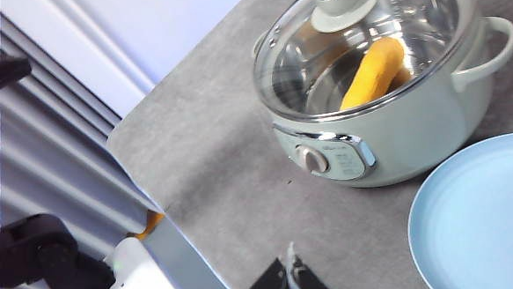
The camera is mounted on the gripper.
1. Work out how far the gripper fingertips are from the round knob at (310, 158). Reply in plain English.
The gap from the gripper tips to the round knob at (310, 158) is around 283 mm.
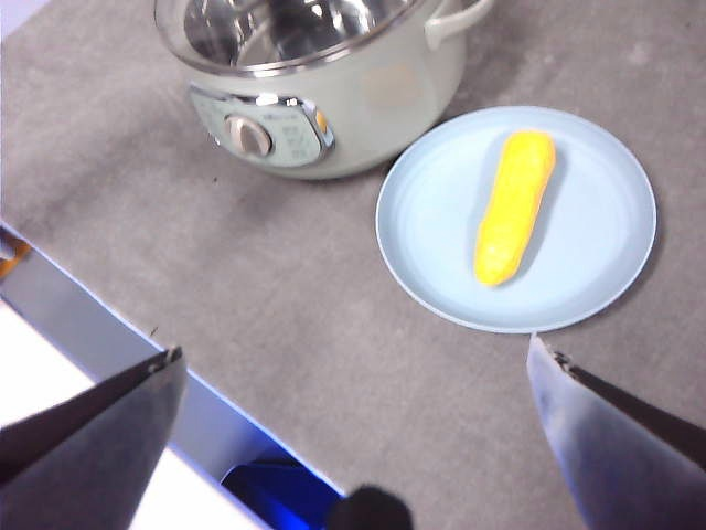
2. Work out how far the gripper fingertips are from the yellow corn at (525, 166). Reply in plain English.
The gap from the gripper tips to the yellow corn at (525, 166) is around 280 mm.
